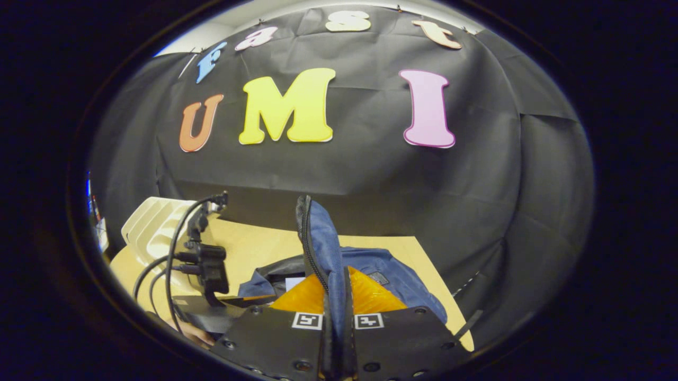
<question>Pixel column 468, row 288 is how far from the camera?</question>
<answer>54.6 centimetres</answer>
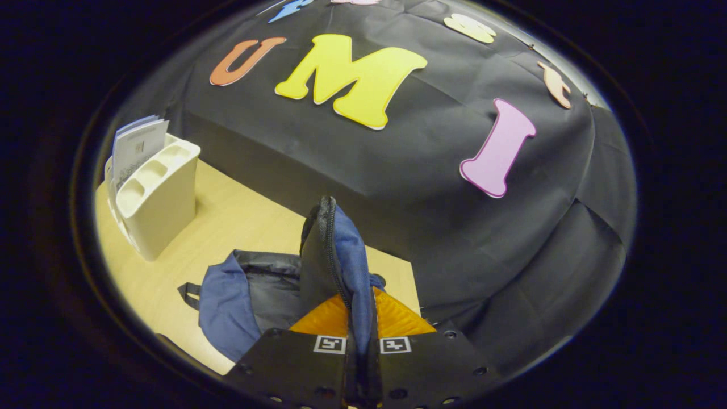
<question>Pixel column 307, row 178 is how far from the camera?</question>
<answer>48.3 centimetres</answer>
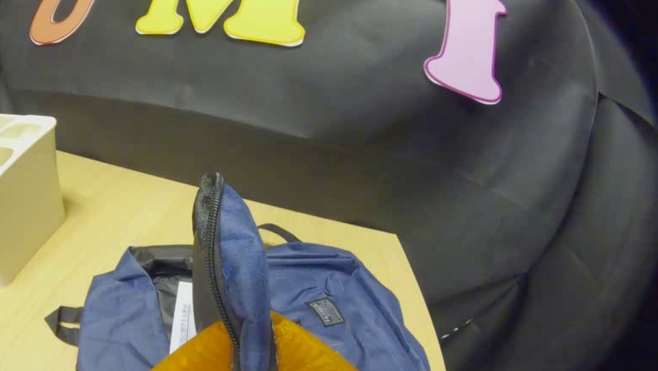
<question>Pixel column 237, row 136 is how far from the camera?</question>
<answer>49.0 centimetres</answer>
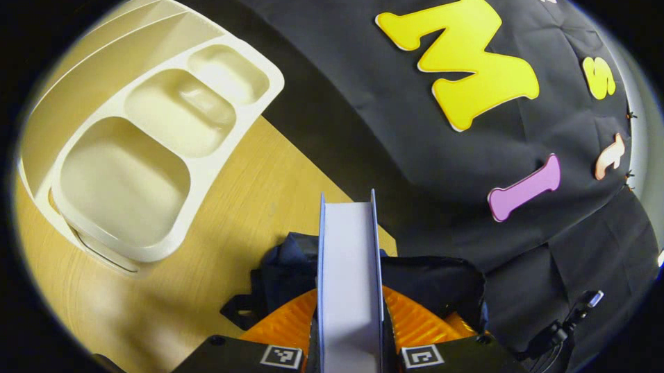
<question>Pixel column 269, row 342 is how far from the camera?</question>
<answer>7.1 centimetres</answer>
